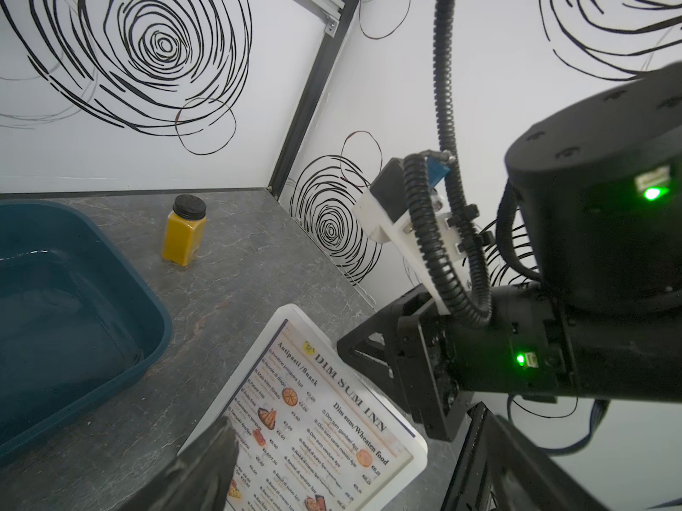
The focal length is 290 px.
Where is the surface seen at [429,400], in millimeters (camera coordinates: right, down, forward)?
(47, 71, 146)

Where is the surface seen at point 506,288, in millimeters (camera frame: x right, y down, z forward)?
(92, 17, 152)

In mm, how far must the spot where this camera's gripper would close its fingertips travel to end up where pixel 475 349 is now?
86

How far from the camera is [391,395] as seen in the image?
0.189 m

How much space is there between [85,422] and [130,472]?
68 mm

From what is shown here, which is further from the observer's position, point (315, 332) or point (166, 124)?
point (166, 124)

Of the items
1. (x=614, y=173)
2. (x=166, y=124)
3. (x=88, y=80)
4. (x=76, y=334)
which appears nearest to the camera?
(x=614, y=173)

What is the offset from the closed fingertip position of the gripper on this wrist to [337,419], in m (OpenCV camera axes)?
(-0.008, 0.076, 0.140)

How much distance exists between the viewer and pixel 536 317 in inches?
5.13

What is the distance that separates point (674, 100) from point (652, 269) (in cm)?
4.8

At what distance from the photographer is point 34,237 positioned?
371 millimetres

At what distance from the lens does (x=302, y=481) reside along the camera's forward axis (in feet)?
0.816

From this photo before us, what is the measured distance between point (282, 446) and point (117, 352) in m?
0.242

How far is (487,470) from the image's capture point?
1.589ft

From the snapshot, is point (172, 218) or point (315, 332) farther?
point (172, 218)

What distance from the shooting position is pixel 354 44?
2.073 feet

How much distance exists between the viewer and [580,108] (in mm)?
106

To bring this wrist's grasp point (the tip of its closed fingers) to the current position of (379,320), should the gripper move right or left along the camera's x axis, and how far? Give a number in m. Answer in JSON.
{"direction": "right", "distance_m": 0.020}

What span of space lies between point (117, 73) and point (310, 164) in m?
0.403

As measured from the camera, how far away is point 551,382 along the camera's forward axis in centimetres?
12.8

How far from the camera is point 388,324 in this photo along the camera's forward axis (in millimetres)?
175

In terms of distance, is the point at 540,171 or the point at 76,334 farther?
the point at 76,334

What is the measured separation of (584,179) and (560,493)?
0.256 ft

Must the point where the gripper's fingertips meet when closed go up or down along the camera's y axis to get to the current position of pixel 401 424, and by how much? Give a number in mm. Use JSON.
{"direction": "down", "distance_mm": 71}

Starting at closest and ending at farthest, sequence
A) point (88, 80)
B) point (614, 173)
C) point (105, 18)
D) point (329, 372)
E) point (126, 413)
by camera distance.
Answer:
point (614, 173) → point (329, 372) → point (126, 413) → point (105, 18) → point (88, 80)

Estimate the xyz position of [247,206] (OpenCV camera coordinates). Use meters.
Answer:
(-0.220, -0.107, 0.691)

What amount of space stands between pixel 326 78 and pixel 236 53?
209mm
